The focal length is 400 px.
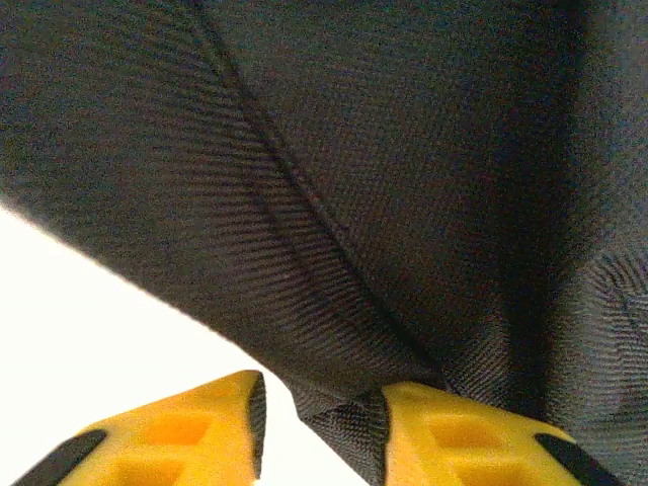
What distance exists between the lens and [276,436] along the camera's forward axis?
192 mm

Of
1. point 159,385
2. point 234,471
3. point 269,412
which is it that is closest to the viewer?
point 234,471

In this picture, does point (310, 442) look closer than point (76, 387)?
No

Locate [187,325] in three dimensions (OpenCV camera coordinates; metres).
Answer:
(-0.051, 0.031, 0.157)

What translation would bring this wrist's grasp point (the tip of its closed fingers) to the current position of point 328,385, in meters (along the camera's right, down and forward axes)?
(0.002, -0.005, -0.011)

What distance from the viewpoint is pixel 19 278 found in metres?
0.131

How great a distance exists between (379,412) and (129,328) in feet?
0.355

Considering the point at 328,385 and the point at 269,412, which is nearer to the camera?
the point at 328,385

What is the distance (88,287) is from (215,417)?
9.5 centimetres

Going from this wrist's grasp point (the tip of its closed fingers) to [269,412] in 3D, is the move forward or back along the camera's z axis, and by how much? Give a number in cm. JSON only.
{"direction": "forward", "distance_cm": 9.1}

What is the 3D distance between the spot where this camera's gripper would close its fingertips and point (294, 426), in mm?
113

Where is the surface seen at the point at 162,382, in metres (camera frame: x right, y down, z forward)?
(-0.063, 0.055, 0.161)

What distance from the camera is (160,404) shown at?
0.074 meters

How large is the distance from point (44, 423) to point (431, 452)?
15.5 centimetres

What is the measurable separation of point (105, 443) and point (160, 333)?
0.098 meters

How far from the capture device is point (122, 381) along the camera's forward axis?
0.155 meters

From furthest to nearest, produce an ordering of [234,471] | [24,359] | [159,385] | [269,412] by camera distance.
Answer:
[269,412] → [159,385] → [24,359] → [234,471]

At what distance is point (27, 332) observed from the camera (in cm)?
13.7

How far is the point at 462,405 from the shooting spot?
0.240 ft

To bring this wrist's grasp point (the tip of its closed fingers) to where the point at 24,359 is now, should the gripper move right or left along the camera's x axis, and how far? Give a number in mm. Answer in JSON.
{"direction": "left", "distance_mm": 104}

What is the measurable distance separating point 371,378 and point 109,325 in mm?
108

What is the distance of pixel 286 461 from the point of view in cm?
19.9

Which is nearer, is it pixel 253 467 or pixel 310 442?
pixel 253 467

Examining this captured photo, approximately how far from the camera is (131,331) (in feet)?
0.491

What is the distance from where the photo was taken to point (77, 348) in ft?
0.475

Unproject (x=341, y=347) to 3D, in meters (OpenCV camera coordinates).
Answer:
(0.005, 0.021, 0.083)

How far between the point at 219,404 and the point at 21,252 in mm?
100
